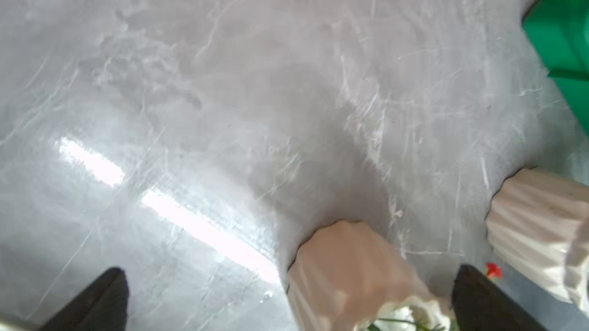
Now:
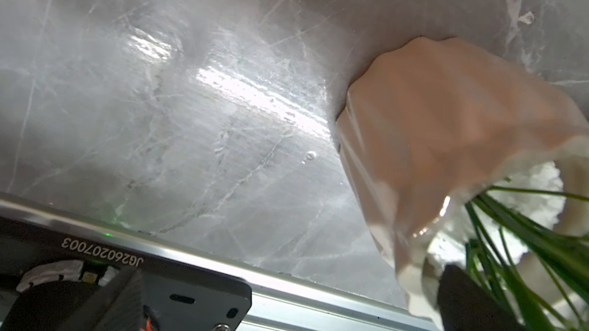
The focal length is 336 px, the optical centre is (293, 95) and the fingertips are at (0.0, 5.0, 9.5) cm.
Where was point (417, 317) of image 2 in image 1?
out of view
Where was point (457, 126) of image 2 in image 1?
[361, 282]
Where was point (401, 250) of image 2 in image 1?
out of view
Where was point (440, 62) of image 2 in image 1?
[351, 238]
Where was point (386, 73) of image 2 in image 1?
[321, 242]
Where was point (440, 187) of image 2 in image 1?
[351, 321]
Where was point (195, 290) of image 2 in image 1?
out of view
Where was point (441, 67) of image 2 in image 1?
[352, 242]
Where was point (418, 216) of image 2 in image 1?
out of view
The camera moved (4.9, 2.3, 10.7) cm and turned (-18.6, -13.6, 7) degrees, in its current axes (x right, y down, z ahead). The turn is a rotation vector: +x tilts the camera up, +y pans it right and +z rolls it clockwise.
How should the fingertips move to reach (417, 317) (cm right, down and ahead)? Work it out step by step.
Match in image 1: out of view, so can't triangulate
Depth by eye ≈ 26.7 cm
Right of the camera ≈ 9.8 cm
Down from the camera ≈ 16.6 cm
From the fingertips = (right, down, depth) - fingertips = (9.8, 16.6, 26.7) - (0.0, 5.0, 9.5) = (9.8, 11.6, 17.2) cm
Between the fingers? no
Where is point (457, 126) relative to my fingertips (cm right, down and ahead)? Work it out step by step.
Match in image 1: (361, 282)
Lens distortion: small, but non-square pixels can throw off triangulation
Depth by eye ≈ 10.9 cm
Right of the camera = (x - centre x) × depth / focal length = (457 - 293) × 10.9 / 336 = 5.3 cm
Down from the camera = (y - centre y) × depth / focal length = (126 - 95) × 10.9 / 336 = 1.0 cm
From the fingertips = (right, down, depth) - fingertips = (5.3, 1.0, 10.9) - (0.0, 5.0, 9.5) = (5.3, -4.0, 1.4) cm
Between the fingers? no
